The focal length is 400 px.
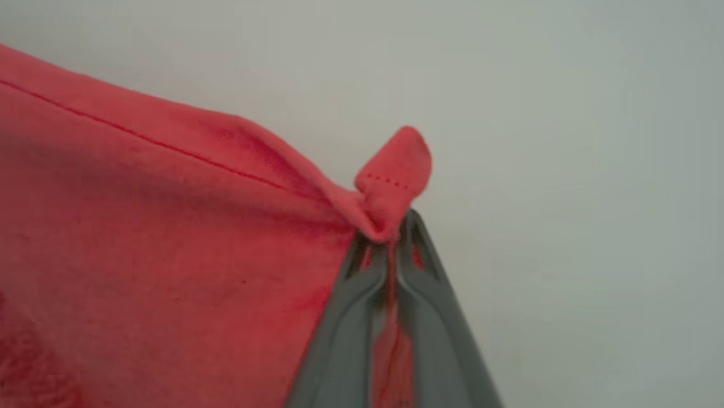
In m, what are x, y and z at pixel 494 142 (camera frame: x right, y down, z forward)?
(0.079, -0.037, 0.230)

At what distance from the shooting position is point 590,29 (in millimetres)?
194

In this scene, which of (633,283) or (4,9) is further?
(4,9)

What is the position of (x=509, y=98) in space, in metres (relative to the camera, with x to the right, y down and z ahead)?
(0.084, -0.060, 0.218)

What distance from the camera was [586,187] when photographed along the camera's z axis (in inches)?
8.91

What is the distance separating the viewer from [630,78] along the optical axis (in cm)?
19.8

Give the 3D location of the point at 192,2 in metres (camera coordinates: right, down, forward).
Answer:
(-0.104, -0.124, 0.243)

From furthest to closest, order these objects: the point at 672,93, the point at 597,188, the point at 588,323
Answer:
1. the point at 588,323
2. the point at 597,188
3. the point at 672,93

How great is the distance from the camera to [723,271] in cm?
22.5

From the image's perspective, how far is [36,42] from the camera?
0.937 feet

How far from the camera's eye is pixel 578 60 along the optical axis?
0.20 metres

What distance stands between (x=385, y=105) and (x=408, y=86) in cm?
1.8

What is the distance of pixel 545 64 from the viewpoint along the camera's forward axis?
0.21 m

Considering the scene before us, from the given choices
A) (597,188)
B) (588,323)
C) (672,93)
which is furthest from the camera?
(588,323)

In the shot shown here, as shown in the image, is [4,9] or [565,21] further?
[4,9]

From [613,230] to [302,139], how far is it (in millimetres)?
205

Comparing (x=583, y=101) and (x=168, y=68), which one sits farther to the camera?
(x=168, y=68)

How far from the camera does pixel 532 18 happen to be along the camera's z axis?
199 millimetres

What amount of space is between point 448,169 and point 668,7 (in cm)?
14.0

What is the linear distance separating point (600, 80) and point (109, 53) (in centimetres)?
31.2

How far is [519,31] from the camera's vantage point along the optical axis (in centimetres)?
20.4

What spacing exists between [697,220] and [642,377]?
5.02 inches

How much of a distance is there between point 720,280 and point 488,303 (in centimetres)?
14.5
